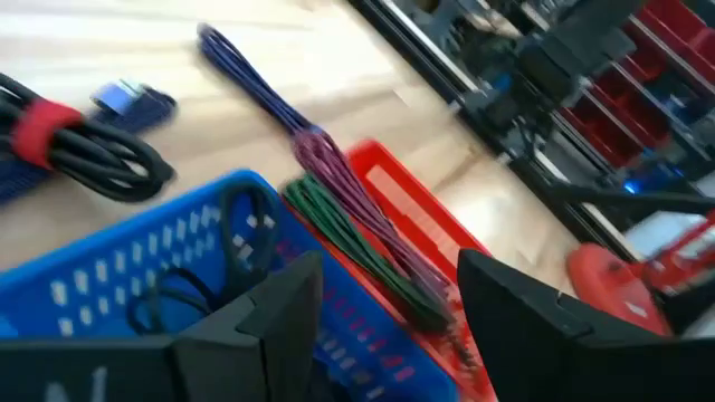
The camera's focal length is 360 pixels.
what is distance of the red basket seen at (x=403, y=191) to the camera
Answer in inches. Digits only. 10.8
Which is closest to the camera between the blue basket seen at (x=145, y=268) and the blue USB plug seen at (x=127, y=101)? blue basket
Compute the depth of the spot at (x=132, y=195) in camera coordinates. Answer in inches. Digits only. 6.6
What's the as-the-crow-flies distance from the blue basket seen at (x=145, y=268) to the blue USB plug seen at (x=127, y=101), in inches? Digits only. 4.8
